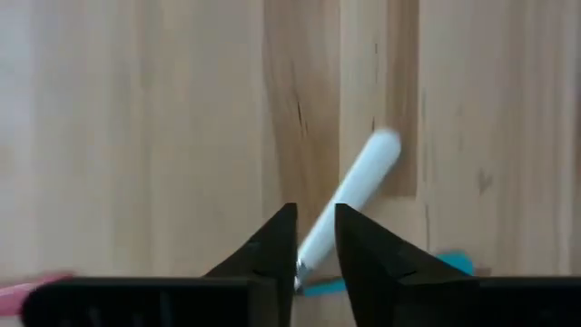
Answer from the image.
Q: From the camera's view, to catch the teal-handled fork @ (461,261) before it topples sideways into the white-handled fork @ (359,183), put the support on its left or right side?
[A] right
[B] left
A: [B]
Q: Shifting the teal-handled fork @ (461,261) which way, right or left in the camera view, would widen the horizontal gap between it and the white-handled fork @ (359,183)?
[A] right
[B] left
A: [A]
